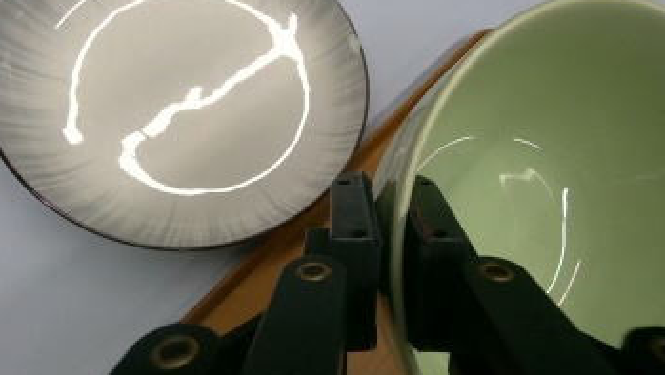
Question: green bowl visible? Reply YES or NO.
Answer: YES

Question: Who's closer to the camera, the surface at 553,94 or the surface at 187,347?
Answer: the surface at 187,347

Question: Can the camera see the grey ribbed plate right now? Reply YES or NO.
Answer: YES

